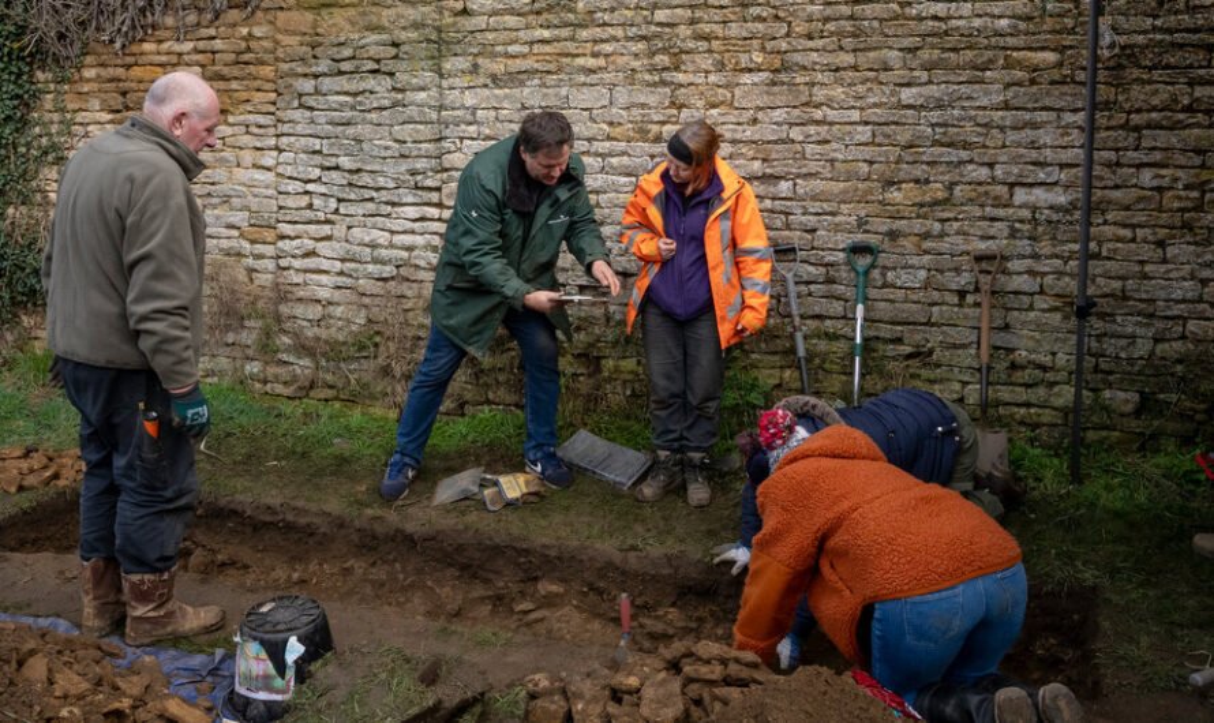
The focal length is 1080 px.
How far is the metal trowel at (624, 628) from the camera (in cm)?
460.2
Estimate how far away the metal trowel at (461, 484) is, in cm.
602.0
